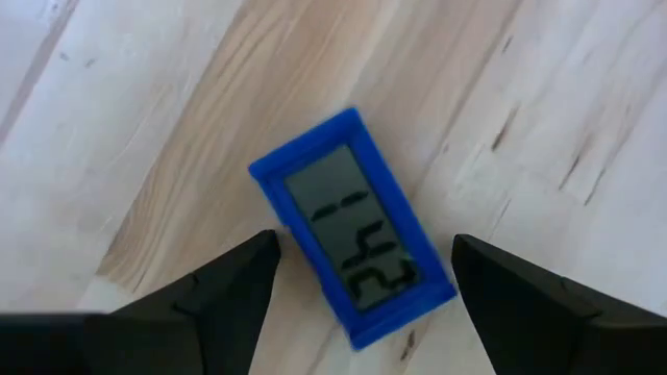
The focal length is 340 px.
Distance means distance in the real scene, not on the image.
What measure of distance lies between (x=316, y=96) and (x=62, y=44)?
78mm

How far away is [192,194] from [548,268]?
4.58 inches

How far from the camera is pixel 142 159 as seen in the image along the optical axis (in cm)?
10.3

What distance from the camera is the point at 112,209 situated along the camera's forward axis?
10.4 centimetres

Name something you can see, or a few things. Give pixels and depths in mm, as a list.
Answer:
- blue rectangular plastic clock [352, 224]: 98 mm

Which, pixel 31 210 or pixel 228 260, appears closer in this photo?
pixel 228 260

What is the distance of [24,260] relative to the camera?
0.341 feet

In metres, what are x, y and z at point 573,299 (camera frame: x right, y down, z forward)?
(0.046, 0.021, 0.064)

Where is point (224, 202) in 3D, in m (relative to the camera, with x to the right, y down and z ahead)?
(-0.034, 0.004, 0.105)

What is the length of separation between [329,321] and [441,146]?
6.6 cm

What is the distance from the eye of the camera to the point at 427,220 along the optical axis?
0.107 m

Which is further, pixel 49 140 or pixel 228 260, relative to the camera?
pixel 49 140

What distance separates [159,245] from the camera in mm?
105

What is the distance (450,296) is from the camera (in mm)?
100

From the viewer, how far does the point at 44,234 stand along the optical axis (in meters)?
0.104

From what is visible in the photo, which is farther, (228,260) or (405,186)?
(405,186)

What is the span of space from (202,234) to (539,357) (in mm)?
93

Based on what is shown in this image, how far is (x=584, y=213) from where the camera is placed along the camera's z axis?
10.8cm
